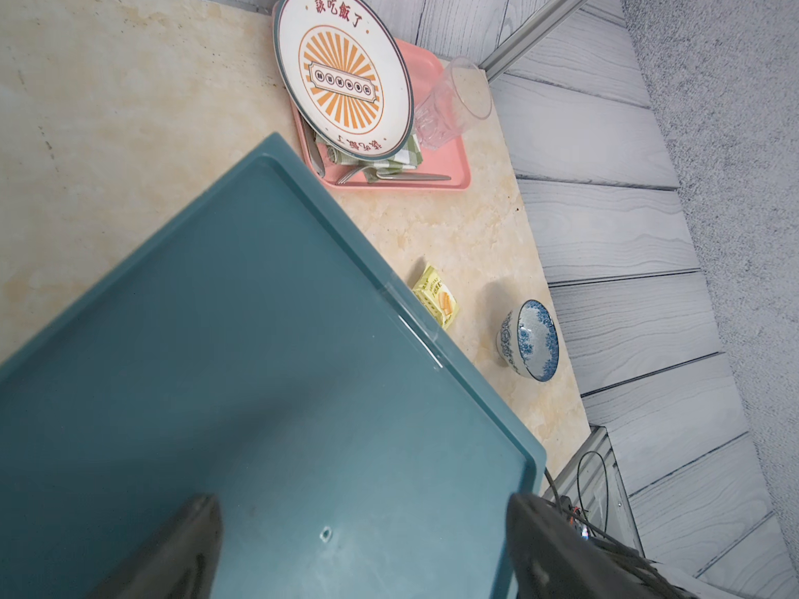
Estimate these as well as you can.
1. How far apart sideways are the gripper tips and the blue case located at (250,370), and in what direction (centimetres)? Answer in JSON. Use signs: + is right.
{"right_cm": -3.2}
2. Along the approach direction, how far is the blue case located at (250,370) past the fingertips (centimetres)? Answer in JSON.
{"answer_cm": 2.6}
